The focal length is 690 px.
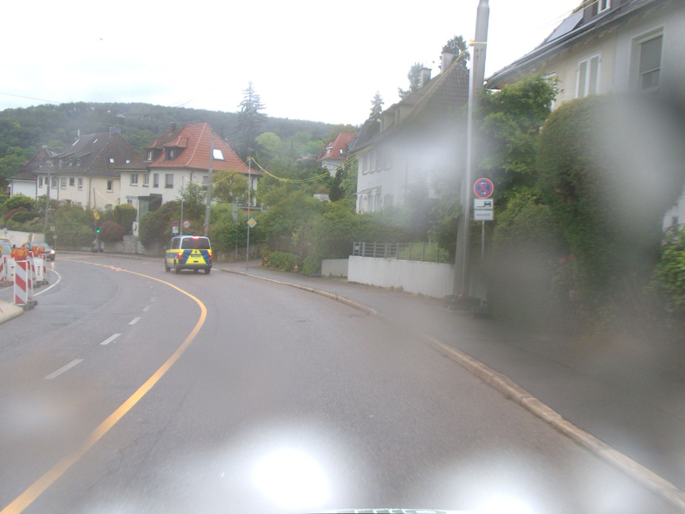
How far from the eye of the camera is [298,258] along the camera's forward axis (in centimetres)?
3713

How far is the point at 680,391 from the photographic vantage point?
714 cm

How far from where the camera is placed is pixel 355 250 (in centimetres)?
2890

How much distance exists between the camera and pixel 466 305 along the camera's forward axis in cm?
1561

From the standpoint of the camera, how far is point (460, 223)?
682 inches

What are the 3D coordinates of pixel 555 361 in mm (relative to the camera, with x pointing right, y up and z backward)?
(2731, -1283, -8830)

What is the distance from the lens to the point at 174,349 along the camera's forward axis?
426 inches

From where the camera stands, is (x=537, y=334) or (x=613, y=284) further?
(x=537, y=334)

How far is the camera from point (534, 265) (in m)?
13.4

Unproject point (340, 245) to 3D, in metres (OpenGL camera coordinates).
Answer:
(-0.09, 0.52, -33.67)

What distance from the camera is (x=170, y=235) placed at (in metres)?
60.4

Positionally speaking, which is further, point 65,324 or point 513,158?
point 513,158

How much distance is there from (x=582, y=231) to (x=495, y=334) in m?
2.17

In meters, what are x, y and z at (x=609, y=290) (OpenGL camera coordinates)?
(4.15, -0.49, -10.66)

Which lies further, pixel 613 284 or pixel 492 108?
pixel 492 108

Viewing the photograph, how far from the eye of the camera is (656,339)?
925 cm

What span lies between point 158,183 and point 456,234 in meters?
59.7

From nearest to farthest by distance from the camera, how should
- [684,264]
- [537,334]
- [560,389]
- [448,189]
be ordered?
[560,389], [684,264], [537,334], [448,189]

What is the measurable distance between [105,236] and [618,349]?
66.2 meters

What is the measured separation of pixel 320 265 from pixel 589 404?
2713cm

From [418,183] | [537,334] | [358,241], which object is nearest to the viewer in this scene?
[537,334]

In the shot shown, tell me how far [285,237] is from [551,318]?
29062 mm

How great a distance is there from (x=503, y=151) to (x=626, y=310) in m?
6.57
